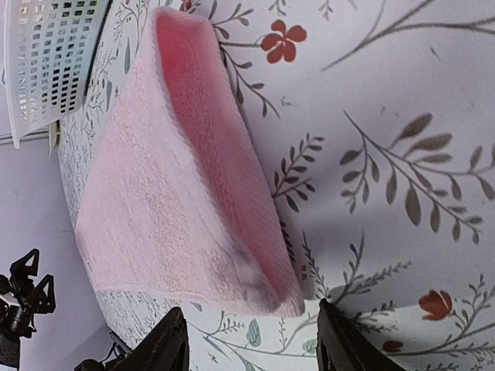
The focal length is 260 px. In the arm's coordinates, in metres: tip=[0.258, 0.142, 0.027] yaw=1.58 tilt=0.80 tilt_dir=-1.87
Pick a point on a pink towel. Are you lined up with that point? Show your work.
Pink towel: at (213, 243)
Spot straight below the gripper: (260, 312)
Gap right in the image ≈ -0.027 m
Gap up in the image ≈ 0.022 m
Image right, in the arm's axes = (cos(yaw), sin(yaw)) = (cos(1.58), sin(1.58)) = (-0.009, 1.000)
Image up, in the arm's axes = (-sin(yaw), cos(yaw)) = (-1.000, -0.009)
Move = gap right × image right + gap up × image up = -0.027 × (-0.009, 1.000) + 0.022 × (-1.000, -0.009) = (-0.022, -0.027) m
New position = tip + move = (0.258, 0.142) + (-0.022, -0.027) = (0.236, 0.115) m
Distance to move = √((-0.022)² + (-0.027)²) = 0.035 m
Lined up (within 0.02 m)? 0.035 ≥ 0.02, so no
